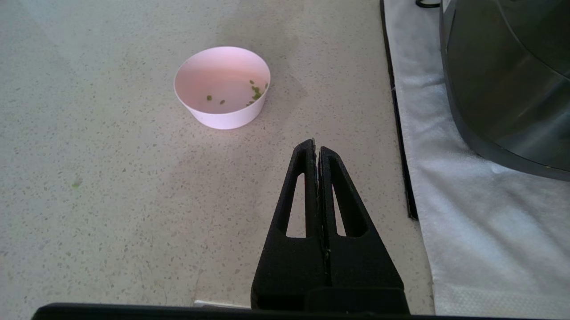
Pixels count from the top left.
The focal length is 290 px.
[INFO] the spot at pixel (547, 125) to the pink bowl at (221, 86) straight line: 37 centimeters
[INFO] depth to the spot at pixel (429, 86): 40 centimeters
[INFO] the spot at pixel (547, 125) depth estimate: 26 centimeters
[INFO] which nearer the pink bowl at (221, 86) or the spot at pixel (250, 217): the spot at pixel (250, 217)
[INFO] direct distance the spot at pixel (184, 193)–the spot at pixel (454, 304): 29 centimeters
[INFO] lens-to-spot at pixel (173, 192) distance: 33 centimeters
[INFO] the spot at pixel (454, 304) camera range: 27 centimeters
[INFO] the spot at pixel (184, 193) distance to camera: 33 centimeters
